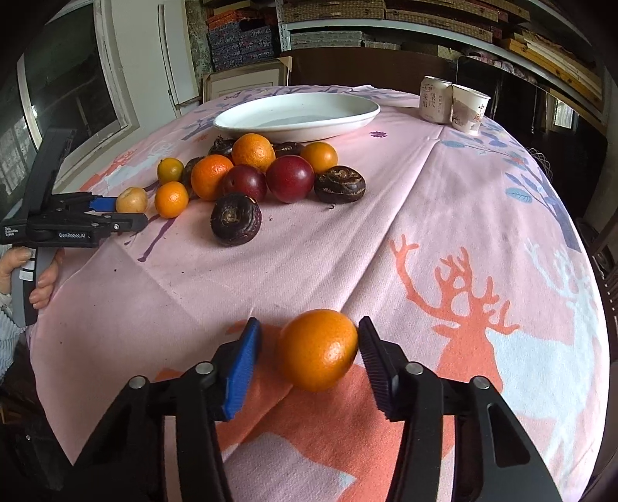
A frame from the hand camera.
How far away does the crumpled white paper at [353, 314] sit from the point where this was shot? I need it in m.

This image doesn't seem to have a crumpled white paper in it.

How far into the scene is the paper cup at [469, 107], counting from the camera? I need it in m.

0.272 m

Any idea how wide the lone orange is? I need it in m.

0.035 m

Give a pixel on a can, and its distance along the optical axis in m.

[433, 98], 0.307 m

